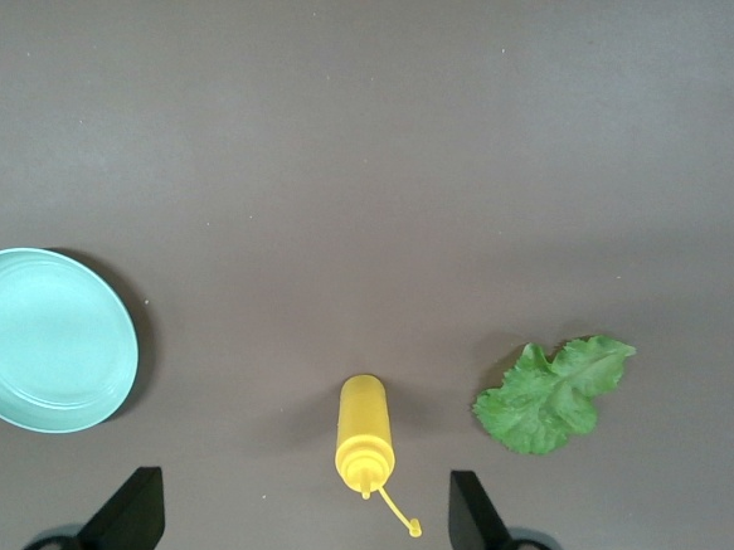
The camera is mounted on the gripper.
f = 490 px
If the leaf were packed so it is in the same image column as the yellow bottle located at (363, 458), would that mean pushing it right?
No.
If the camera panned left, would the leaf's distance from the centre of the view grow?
Yes.
